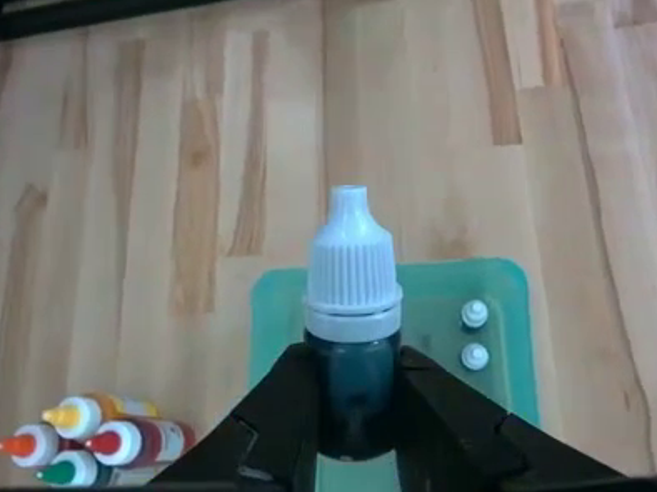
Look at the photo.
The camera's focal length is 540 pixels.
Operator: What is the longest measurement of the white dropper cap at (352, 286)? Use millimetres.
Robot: 27 millimetres.
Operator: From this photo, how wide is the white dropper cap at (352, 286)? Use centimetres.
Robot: 1.5 centimetres.
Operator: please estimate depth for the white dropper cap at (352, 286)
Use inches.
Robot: 3.6 inches.
